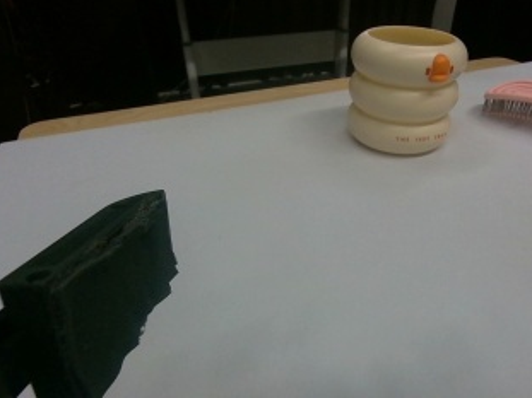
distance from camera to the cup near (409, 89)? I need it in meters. 0.31m
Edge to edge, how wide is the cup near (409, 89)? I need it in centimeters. 10cm
